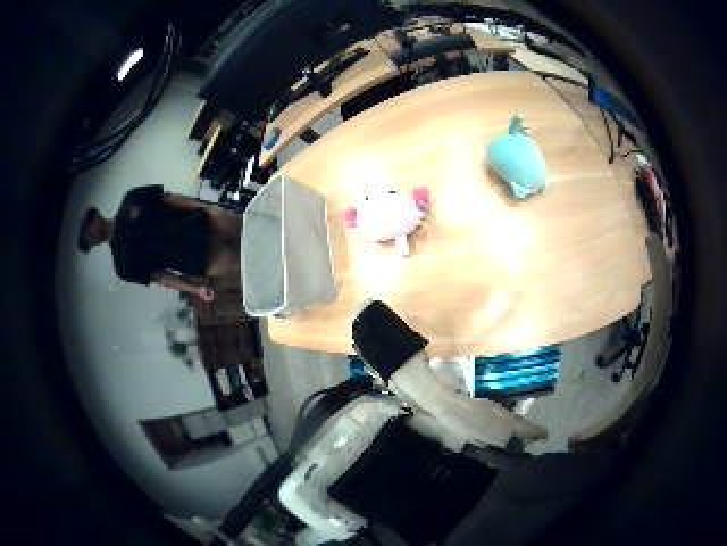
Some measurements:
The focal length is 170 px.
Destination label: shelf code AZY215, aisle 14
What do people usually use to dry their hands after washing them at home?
A towel
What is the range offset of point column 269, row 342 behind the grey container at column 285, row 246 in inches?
63.6 inches, approximately.
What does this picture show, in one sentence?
A fisheye view shows a wooden table with a grey bin and two plush-like items on it, with a robot arm nearby and a person standing to one side.
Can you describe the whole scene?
A round fisheye view shows an indoor room with a light wooden table holding a grey bin, a pink and white soft item and a teal one. A white and black robot arm reaches in from the bottom, and a person in dark clothing stands on the left, appearing sideways. More desks and equipment can be seen in the background.
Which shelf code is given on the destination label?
AZY215
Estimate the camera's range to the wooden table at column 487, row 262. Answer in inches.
Its depth is about 10.9 inches.
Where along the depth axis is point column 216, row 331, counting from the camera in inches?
It's 62.8 inches away.
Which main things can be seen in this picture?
Wooden table, grey bin, two soft toys, robot arm, person
